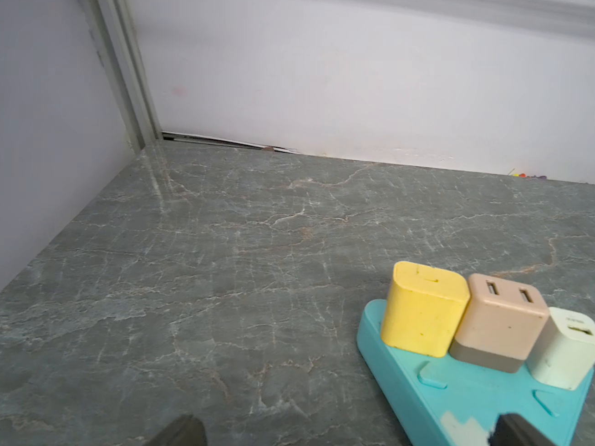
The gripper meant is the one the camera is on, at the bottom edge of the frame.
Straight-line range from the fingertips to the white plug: 13.9 centimeters.
